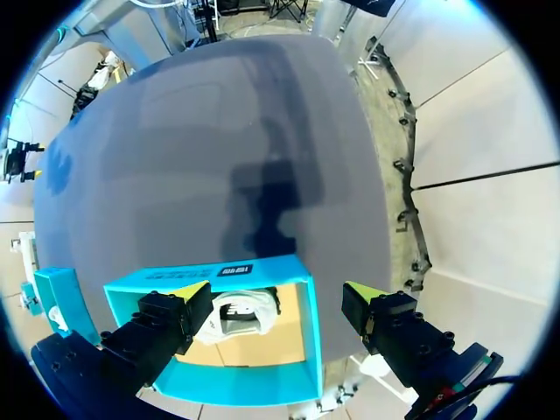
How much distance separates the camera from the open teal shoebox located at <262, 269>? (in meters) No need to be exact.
0.28 m

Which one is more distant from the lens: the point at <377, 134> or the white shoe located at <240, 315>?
the point at <377, 134>

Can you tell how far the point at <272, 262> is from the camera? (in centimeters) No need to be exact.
32 cm

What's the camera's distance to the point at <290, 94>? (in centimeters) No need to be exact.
37 cm

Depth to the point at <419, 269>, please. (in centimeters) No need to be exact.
118 cm

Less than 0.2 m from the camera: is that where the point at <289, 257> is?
no

